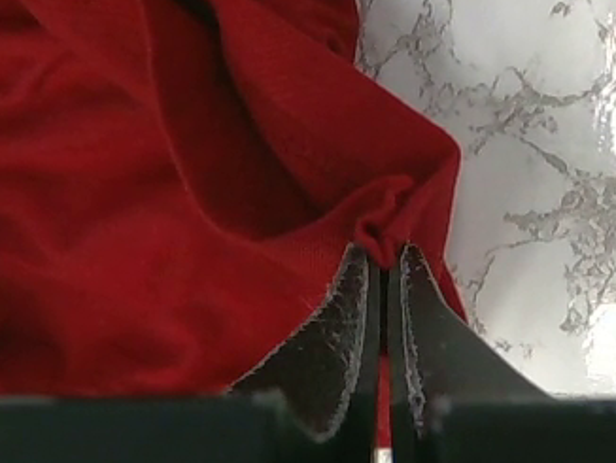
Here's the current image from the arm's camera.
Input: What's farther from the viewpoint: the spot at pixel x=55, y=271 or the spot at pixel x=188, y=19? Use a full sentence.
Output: Between the spot at pixel x=55, y=271 and the spot at pixel x=188, y=19, the greater distance from the camera belongs to the spot at pixel x=55, y=271.
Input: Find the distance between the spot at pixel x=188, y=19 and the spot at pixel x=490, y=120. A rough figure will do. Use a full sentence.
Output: From the spot at pixel x=188, y=19 to the spot at pixel x=490, y=120 it is 8 cm.
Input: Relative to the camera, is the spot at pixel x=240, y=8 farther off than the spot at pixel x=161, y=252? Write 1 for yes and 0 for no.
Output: 0
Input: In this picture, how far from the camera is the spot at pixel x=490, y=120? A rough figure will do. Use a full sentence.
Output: Looking through the camera, the spot at pixel x=490, y=120 is about 18 cm away.
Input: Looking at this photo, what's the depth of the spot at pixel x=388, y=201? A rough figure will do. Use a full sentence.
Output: From where the picture was taken, the spot at pixel x=388, y=201 is about 18 cm away.
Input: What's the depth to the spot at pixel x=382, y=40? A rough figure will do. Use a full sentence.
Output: Seen from the camera, the spot at pixel x=382, y=40 lies at a depth of 19 cm.
